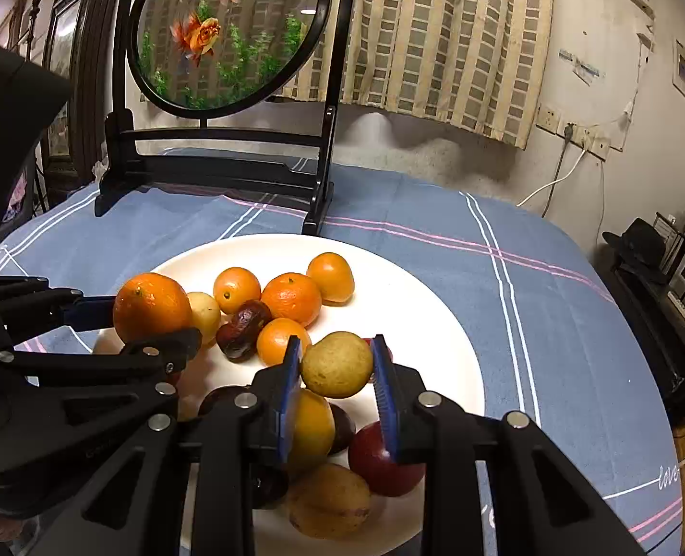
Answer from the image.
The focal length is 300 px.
Judging by eye, the held orange @ x=153, y=308 is 121 mm from the camera.
The estimated distance from the surface at x=128, y=454 to the held orange @ x=153, y=308 is 87 mm.
Between the small yellow-brown fruit @ x=338, y=364 and the surface at x=160, y=261, the greater distance from the camera belongs to the surface at x=160, y=261.
The small yellow-brown fruit @ x=338, y=364 and the surface at x=321, y=162 sit about 279 mm from each other.
